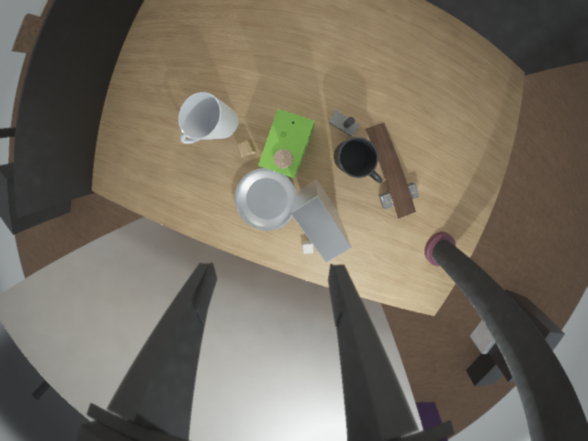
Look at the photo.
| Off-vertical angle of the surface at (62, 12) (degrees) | 0 |
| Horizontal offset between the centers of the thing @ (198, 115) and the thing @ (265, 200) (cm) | 20.6 |
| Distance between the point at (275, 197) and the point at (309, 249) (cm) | 14.0 |
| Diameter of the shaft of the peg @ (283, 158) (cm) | 3.6 |
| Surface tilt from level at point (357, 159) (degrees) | 0 |
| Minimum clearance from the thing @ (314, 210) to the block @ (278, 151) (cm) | 3.1 |
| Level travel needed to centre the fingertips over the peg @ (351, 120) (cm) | 15.5 |
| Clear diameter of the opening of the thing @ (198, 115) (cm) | 8.6 |
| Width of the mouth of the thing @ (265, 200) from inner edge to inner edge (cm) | 13.3 |
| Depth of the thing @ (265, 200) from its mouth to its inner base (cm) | 1.4 |
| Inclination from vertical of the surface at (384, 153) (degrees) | 81 |
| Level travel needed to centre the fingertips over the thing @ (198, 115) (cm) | 23.3 |
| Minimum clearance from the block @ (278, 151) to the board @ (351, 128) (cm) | 2.9 |
